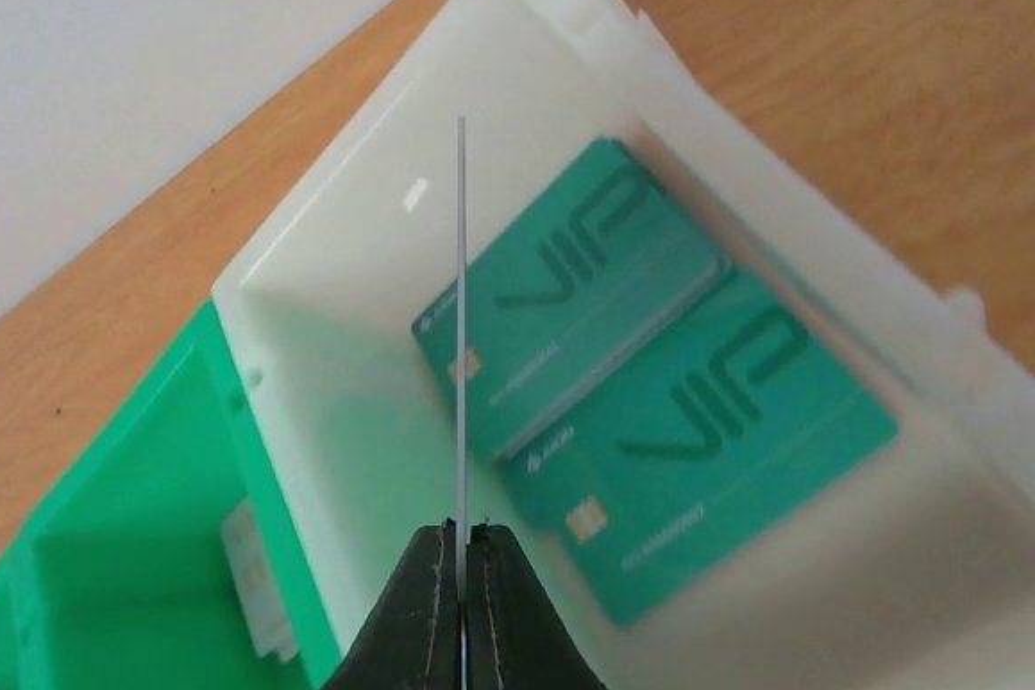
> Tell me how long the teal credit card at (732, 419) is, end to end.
8.4 cm, roughly.
